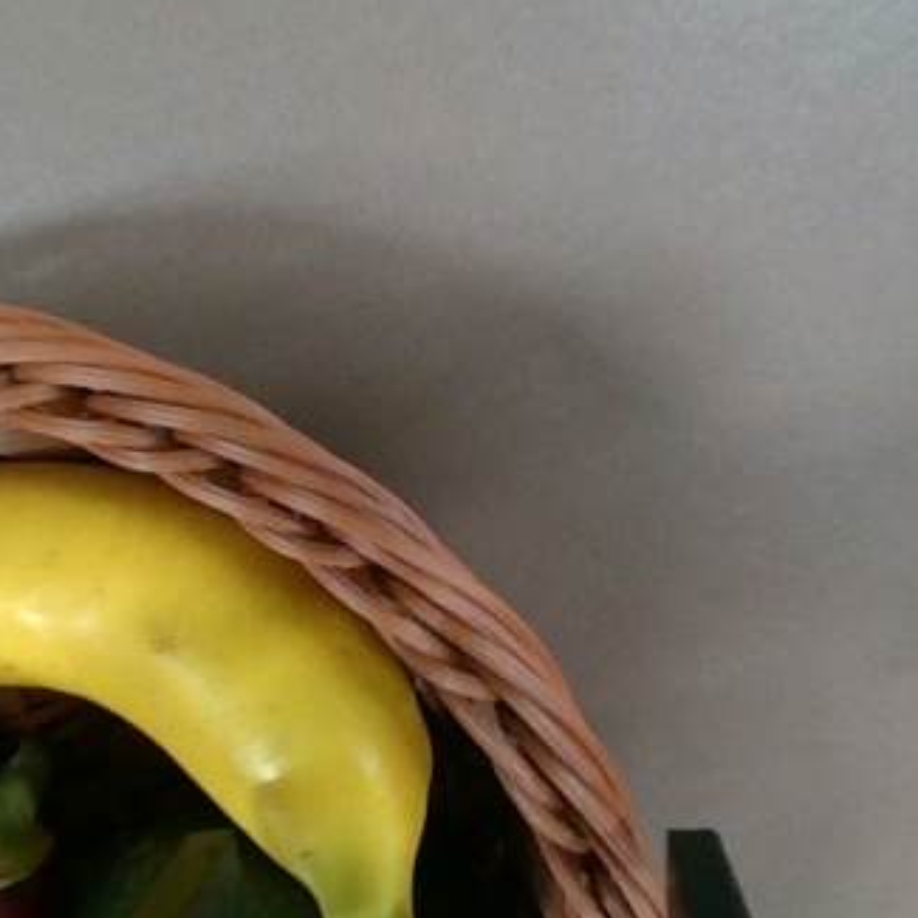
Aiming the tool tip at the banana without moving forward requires 2.2 inches left and 1.7 inches up.
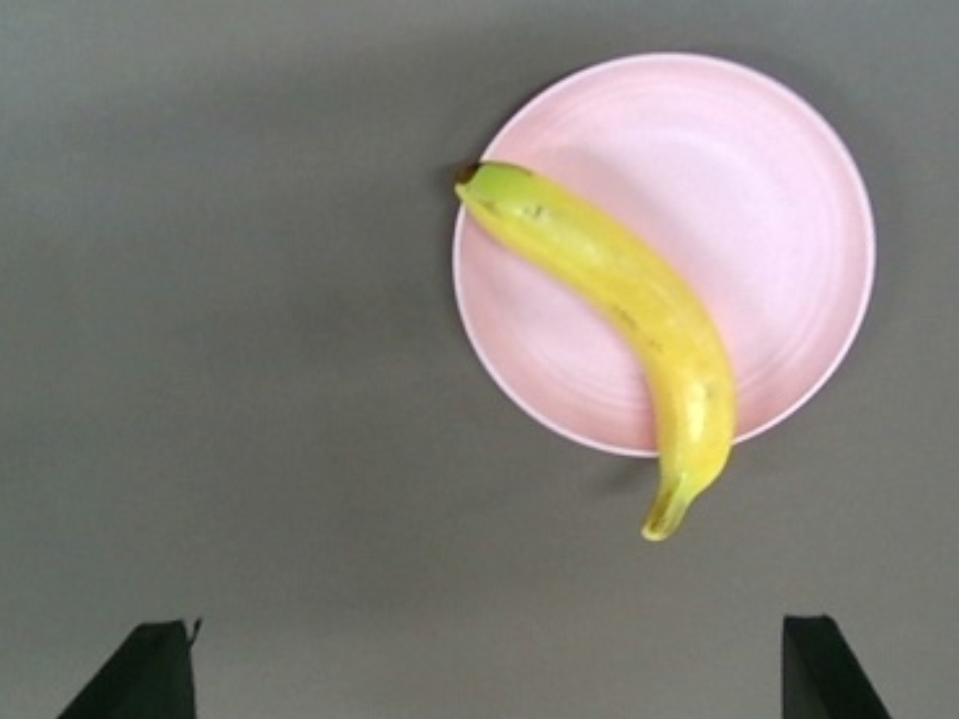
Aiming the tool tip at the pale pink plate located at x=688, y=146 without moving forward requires 3.1 inches right and 3.3 inches up.
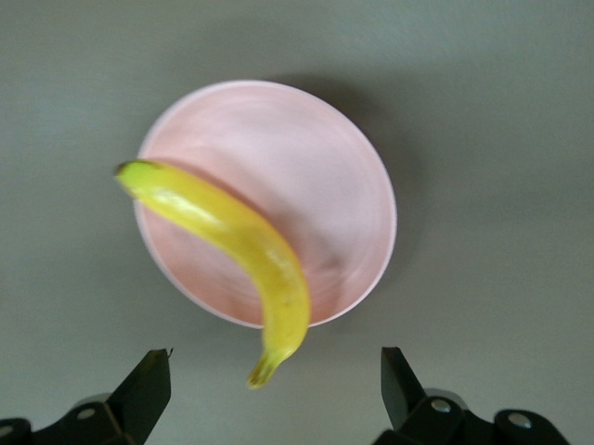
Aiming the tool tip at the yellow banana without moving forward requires 2.4 inches left and 2.5 inches up.
